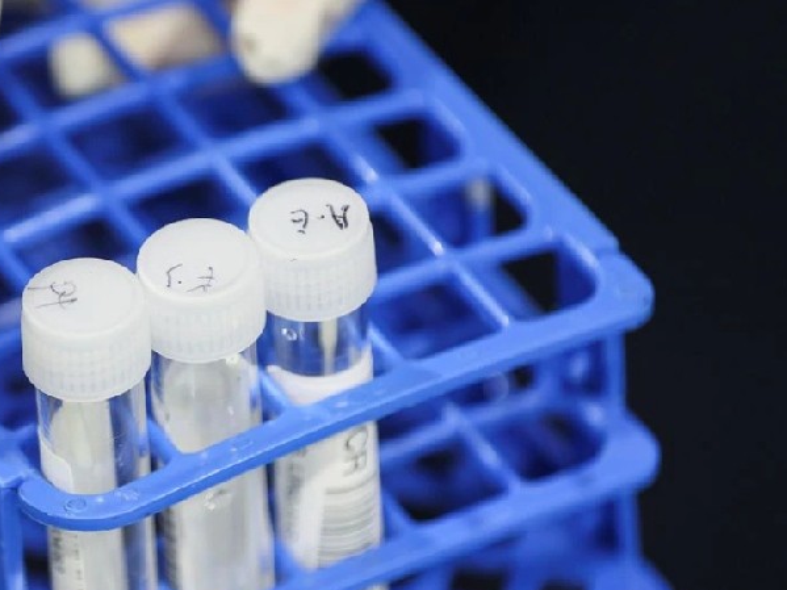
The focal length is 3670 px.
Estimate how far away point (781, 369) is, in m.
0.643
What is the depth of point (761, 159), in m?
0.673
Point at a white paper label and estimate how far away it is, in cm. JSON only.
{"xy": [334, 536], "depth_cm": 55.3}
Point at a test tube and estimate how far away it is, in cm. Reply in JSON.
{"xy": [237, 507], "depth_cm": 54.6}
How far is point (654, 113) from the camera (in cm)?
68.1
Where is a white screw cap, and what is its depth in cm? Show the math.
Position in the image: (86, 330)
Edge pixels: (79, 259), (91, 401)
Size in the image = √((91 − 79)² + (401 − 259)²) = 143 px
Real size ≈ 2.0 cm
Depth = focal length × real size / size in the image = 3670 × 2.0 / 143 = 51.3 cm
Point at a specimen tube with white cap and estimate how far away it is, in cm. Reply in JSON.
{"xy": [340, 463], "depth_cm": 54.7}
